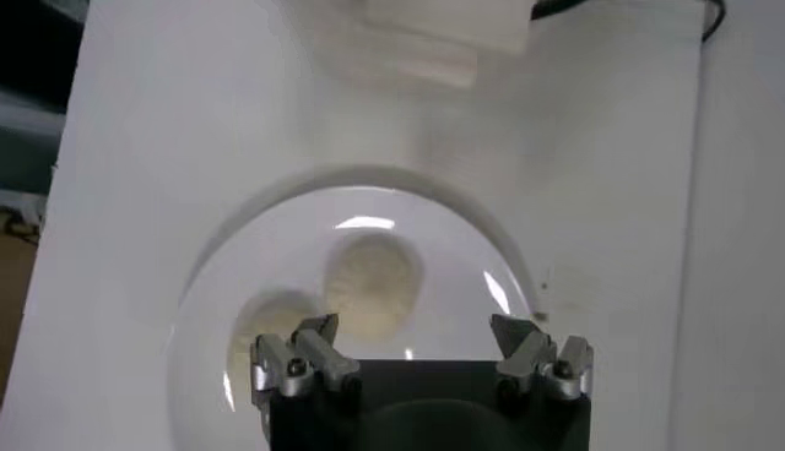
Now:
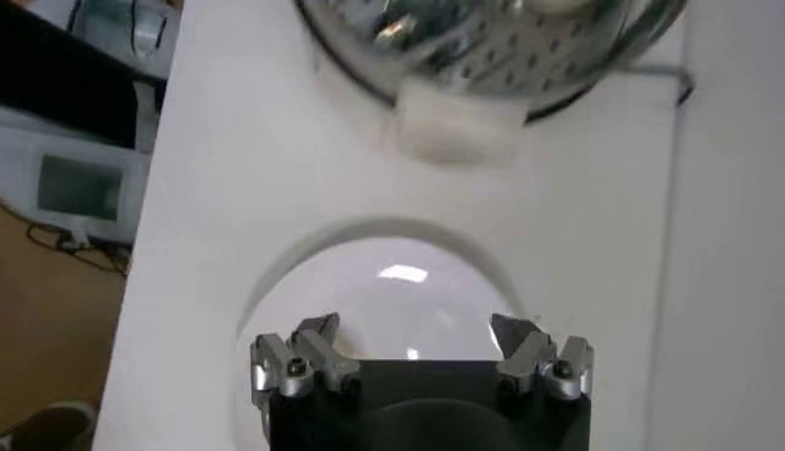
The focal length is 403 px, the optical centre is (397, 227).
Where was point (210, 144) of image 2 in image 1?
[143, 75]
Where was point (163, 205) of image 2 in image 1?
[85, 151]
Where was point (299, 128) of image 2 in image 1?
[255, 56]
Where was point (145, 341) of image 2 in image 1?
[62, 321]
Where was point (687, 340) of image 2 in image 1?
[727, 307]
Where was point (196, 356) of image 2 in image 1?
[130, 337]
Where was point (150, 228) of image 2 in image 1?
[67, 180]
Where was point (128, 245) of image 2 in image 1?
hidden
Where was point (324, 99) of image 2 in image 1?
[285, 22]
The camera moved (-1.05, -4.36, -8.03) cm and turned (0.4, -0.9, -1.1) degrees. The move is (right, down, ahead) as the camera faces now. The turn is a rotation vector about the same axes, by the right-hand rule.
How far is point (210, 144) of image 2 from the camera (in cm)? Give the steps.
Match in image 1: (143, 75)
Lens distortion: small
Without the rotation = (143, 75) rotated by (-0.4, 0.9, 1.1) degrees = (155, 75)
Shift in y = 75 - 144 = -69 px
Pixels from centre = 75 - 227 = -152 px
Depth = (focal length · move down - pixels from centre · move ahead) / shift = (403 · (-4.36) - (-152) · (-8.03)) / (-69) = (-1757.08 - 1220.56) / (-69) = -2977.64 / (-69) = 43.2 cm
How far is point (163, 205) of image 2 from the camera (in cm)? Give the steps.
Match in image 1: (85, 151)
Lens distortion: small
Without the rotation = (85, 151) rotated by (-0.4, 0.9, 1.1) degrees = (97, 149)
Shift in x = 97 - 163 = -66 px
Pixels from centre = 97 - 397 = -300 px
Depth = (focal length · move right - pixels from centre · move ahead) / shift = (403 · (-1.05) - (-300) · (-8.03)) / (-66) = (-423.15 - 2409) / (-66) = -2832.15 / (-66) = 42.9 cm
